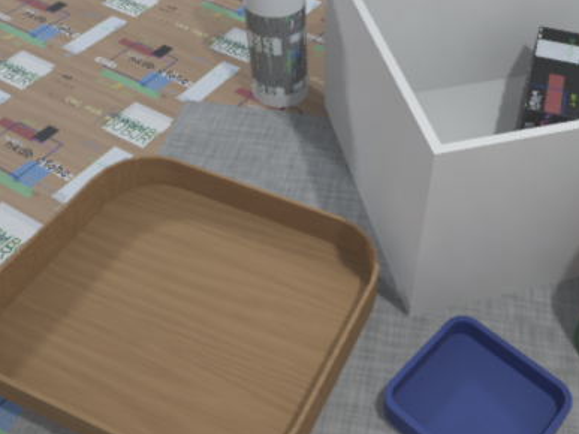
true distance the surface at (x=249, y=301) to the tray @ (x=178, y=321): 0.05 metres.
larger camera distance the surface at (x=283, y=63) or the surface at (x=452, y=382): The surface at (x=283, y=63).
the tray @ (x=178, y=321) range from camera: 0.51 metres.
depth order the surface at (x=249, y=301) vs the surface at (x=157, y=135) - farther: The surface at (x=157, y=135).
